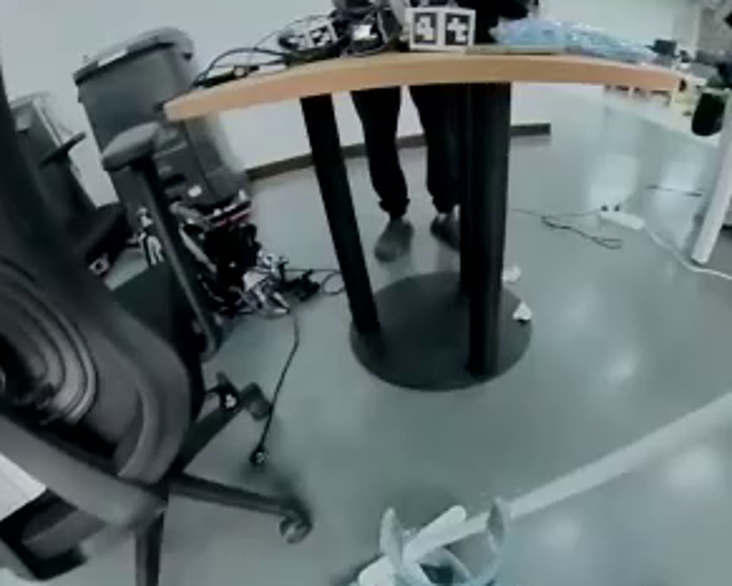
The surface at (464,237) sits four feet from the camera.
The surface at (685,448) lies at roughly two feet from the camera.
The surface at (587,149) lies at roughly nine feet from the camera.
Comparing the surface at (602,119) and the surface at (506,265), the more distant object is the surface at (602,119).
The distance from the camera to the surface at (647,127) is eleven feet.
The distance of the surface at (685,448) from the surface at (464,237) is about three feet.
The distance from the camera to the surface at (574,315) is four feet.
